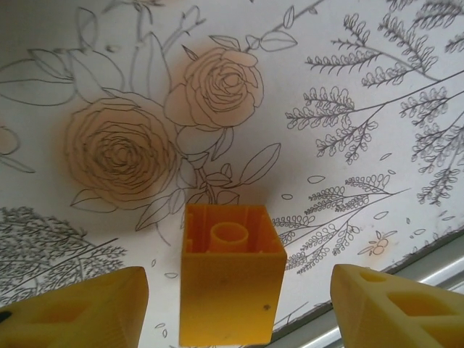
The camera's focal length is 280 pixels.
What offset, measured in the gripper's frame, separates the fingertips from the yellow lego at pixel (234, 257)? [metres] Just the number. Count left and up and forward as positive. +0.002, +0.014, -0.005
